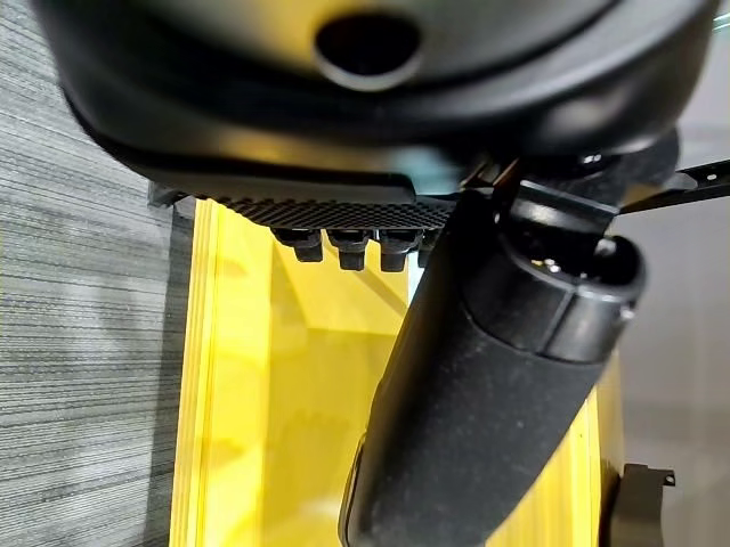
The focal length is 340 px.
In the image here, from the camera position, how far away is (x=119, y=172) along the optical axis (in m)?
0.47

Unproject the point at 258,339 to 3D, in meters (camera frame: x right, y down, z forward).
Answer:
(-0.157, 0.067, 0.440)

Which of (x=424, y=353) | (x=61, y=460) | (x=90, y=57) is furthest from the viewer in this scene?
(x=61, y=460)

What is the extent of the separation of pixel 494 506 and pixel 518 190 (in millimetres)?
61

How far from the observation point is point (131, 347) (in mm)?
461

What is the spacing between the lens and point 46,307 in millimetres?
403

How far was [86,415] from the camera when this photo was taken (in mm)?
422

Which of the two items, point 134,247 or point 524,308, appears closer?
point 524,308

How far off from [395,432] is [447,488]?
16 mm

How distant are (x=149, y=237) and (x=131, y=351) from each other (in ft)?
0.52

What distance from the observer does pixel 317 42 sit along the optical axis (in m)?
0.04

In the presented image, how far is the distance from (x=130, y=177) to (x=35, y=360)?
25.5 centimetres

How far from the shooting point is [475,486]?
7.0 cm

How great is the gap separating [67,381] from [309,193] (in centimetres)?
52.2

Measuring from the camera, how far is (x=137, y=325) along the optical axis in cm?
46.7

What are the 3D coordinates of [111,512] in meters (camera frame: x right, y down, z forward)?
(-0.341, 0.285, 0.433)

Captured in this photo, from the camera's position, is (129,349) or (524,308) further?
(129,349)

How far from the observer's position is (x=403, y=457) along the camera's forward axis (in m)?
0.07

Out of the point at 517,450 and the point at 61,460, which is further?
the point at 61,460

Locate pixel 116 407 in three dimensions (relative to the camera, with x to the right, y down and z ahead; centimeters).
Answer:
(-34.0, 15.6, 44.5)

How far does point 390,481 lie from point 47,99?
0.60 metres

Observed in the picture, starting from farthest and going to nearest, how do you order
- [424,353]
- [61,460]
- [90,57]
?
[61,460]
[424,353]
[90,57]

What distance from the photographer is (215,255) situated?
410mm
